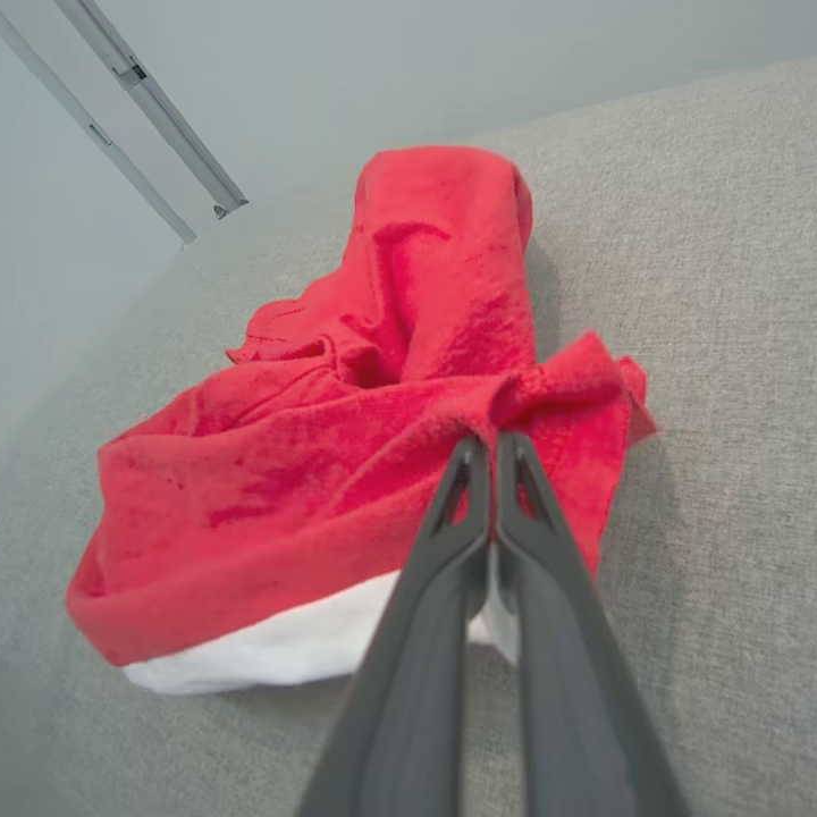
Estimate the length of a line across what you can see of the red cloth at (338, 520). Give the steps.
Actual size ≈ 15.8 cm
Opposite edges: (177, 692), (533, 313)
Size in the image = √((533 − 177)² + (692 − 313)²) = 520 px
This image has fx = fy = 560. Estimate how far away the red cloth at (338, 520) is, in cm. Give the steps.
Depth = focal length × actual size ÷ size in the image = 560 × 15.8 ÷ 520 = 17.0 cm
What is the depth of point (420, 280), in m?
0.197
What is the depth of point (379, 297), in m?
0.201
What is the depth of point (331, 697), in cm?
18.5
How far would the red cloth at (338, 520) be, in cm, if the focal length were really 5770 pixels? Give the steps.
Depth = focal length × actual size ÷ size in the image = 5770 × 15.8 ÷ 520 = 175.3 cm
